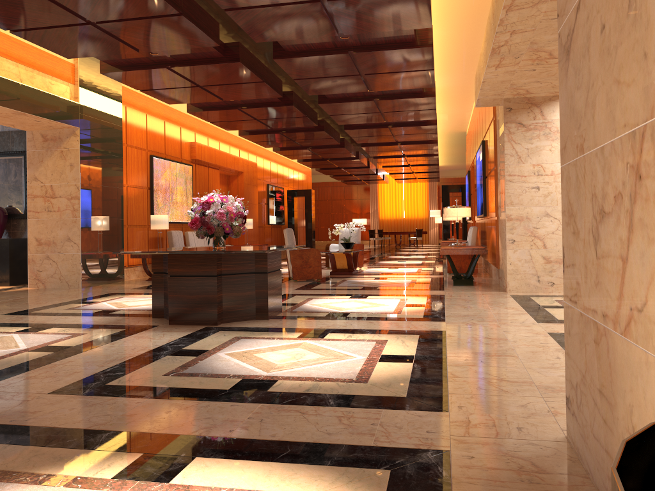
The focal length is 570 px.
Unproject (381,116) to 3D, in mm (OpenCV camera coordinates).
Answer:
(1128, -2231, 11833)

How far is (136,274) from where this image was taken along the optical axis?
1154cm

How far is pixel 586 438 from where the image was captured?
2150mm

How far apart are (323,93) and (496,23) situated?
492cm

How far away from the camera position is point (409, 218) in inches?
1283

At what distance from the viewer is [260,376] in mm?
3612

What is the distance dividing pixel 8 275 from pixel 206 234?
6060 mm

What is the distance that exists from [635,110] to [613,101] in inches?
8.1

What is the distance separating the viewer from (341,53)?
7.60 m

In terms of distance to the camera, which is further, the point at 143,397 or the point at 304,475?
the point at 143,397

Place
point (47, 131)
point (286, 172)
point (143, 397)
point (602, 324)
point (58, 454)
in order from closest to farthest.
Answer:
1. point (602, 324)
2. point (58, 454)
3. point (143, 397)
4. point (47, 131)
5. point (286, 172)

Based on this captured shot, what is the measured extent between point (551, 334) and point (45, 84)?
8.24m

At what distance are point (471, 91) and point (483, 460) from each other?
40.7 ft

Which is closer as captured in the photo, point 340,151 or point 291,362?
point 291,362

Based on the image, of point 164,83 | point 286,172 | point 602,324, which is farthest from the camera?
point 286,172

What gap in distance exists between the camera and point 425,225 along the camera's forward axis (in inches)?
1277

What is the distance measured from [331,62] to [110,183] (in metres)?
5.04

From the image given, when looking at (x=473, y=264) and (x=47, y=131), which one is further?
(x=47, y=131)

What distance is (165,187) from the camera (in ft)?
41.4

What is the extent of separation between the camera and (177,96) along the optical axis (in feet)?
32.1

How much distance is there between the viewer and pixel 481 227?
477 inches

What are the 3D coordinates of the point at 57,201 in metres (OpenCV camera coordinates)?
(-4.64, -0.37, 9.73)

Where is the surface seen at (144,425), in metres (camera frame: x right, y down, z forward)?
(-0.89, 0.98, 2.74)
